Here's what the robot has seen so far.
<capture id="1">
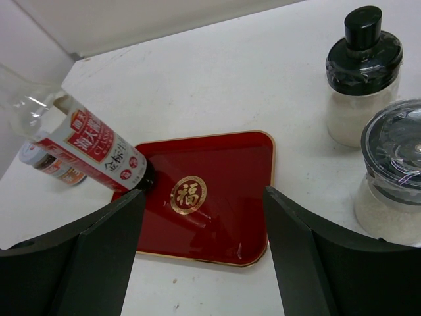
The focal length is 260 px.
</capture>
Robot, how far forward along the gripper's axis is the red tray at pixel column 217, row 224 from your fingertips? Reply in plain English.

About 61 millimeters, forward only.

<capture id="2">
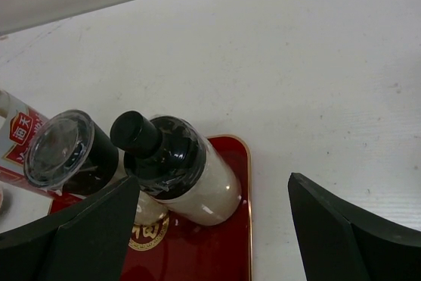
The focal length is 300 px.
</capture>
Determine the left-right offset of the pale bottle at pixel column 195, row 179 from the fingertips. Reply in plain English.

It's 14 millimeters to the left.

